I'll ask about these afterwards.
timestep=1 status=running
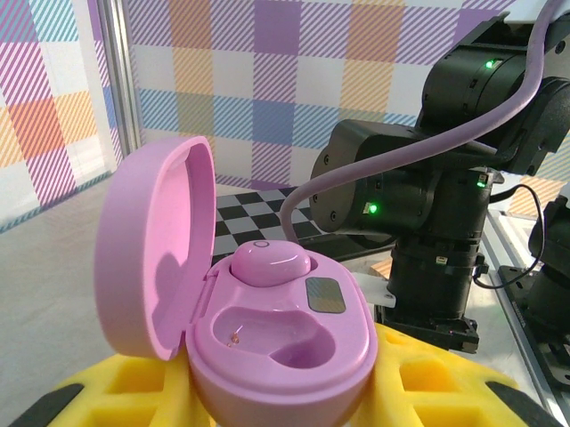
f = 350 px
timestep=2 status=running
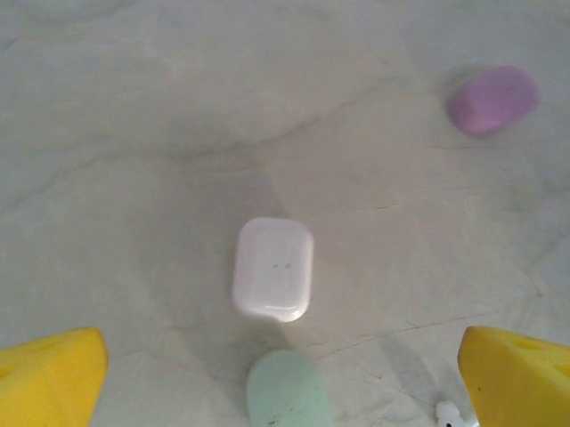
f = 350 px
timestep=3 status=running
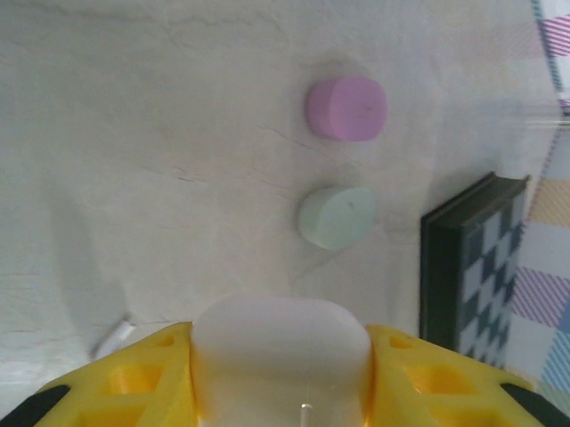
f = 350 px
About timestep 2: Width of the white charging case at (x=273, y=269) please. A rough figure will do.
4 cm.
